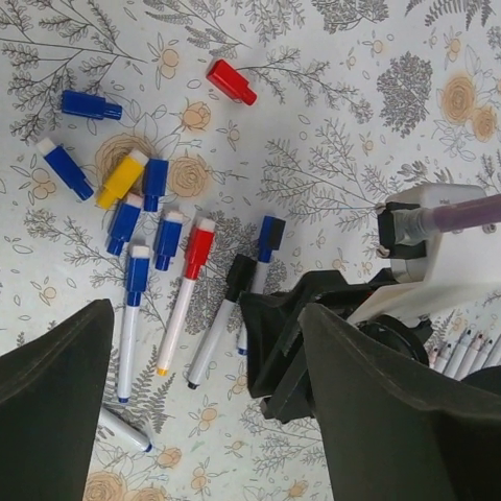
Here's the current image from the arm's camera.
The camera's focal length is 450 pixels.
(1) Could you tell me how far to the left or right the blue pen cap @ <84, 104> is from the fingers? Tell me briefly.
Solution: 73 millimetres to the left, roughly.
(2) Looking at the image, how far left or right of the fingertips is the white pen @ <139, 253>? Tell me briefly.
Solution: For the white pen @ <139, 253>: 47 millimetres to the left.
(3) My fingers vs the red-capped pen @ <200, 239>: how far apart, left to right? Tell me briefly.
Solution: Approximately 9 millimetres to the left.
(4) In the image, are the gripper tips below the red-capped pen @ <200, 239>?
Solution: Yes.
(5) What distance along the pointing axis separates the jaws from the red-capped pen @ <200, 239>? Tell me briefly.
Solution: Still 119 millimetres.
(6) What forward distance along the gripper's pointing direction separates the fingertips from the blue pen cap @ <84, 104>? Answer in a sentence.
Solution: The blue pen cap @ <84, 104> is 145 millimetres ahead.
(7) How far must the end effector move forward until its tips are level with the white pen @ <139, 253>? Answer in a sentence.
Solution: That'd be 103 millimetres.
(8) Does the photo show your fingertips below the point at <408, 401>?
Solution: No.
